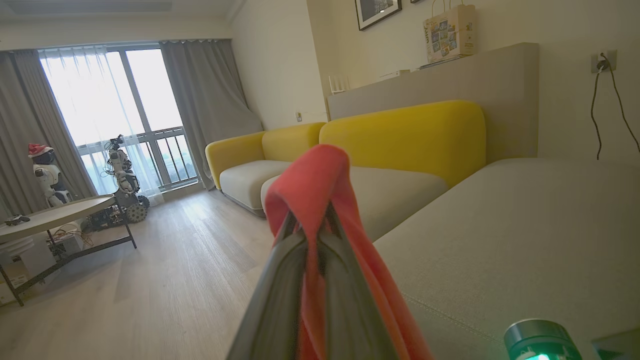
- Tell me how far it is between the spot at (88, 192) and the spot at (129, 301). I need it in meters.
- 2.158 meters
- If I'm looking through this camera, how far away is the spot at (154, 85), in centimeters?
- 325.1 centimeters
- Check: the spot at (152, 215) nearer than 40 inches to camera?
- nope
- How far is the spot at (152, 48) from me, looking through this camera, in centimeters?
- 320.6 centimeters
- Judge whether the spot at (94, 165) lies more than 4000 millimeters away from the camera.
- nope
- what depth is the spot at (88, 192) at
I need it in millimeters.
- 2654 millimeters
